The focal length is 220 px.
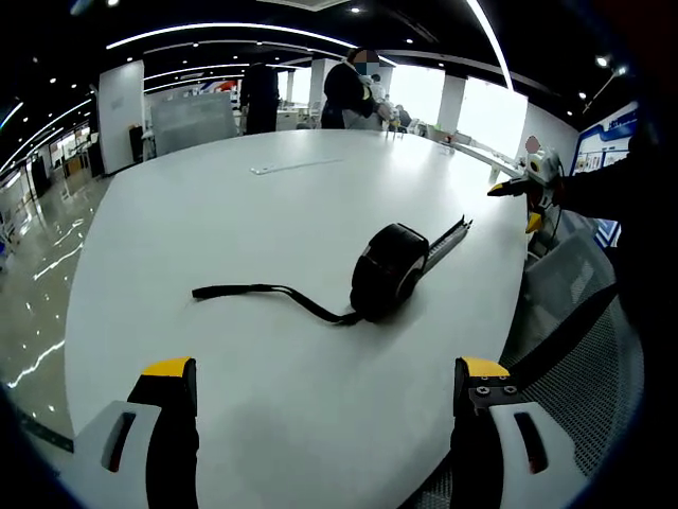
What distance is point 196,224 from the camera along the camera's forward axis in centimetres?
32.5

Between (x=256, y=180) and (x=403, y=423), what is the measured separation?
52.3cm

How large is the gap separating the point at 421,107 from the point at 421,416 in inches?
251.26

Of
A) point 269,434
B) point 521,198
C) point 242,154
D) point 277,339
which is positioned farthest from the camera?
point 521,198

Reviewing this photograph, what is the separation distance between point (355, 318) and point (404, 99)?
21.449 ft

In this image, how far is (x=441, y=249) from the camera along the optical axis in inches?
12.51

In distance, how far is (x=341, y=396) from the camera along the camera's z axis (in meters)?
0.162

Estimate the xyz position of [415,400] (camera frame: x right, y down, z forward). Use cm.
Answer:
(7.3, 12.7, 16.1)

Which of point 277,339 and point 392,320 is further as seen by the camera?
point 392,320

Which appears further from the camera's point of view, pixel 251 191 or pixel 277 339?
pixel 251 191

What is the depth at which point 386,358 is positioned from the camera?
7.59 inches

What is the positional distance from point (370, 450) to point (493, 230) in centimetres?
52.6

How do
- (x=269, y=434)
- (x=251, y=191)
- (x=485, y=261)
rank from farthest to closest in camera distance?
(x=251, y=191) → (x=485, y=261) → (x=269, y=434)

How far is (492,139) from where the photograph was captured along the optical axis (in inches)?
147.66

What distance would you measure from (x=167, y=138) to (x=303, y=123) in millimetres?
3408

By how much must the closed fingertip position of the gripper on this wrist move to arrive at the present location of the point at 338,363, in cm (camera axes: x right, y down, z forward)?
(0.1, 3.5, 6.9)

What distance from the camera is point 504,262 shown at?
34.4 centimetres

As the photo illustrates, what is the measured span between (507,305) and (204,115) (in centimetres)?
135.7

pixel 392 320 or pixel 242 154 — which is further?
pixel 242 154

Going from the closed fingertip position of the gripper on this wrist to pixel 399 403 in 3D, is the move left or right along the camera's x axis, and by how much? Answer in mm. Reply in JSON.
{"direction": "right", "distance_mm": 54}

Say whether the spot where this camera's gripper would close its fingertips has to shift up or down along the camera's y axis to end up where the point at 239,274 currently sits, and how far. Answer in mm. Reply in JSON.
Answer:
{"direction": "up", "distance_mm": 39}

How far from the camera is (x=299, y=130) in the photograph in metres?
1.117

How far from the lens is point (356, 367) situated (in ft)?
0.602

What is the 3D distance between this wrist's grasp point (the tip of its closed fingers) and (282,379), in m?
0.081

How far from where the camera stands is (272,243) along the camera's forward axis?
0.308 m

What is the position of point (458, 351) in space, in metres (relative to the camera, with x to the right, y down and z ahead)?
(0.136, 0.102, 0.203)

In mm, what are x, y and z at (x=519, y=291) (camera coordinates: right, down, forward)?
(325, 57, 289)
